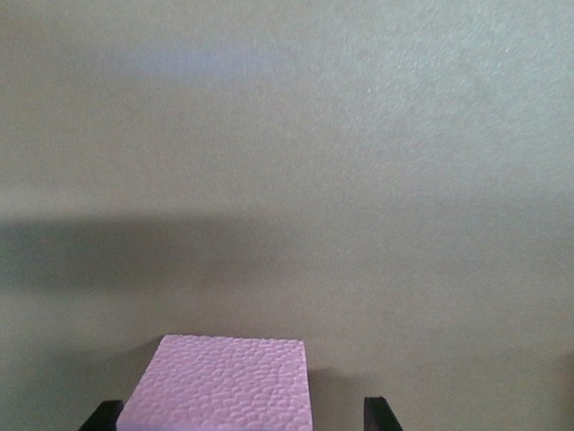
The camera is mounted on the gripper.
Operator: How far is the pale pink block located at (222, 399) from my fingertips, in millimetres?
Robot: About 29mm from the pale pink block located at (222, 399).
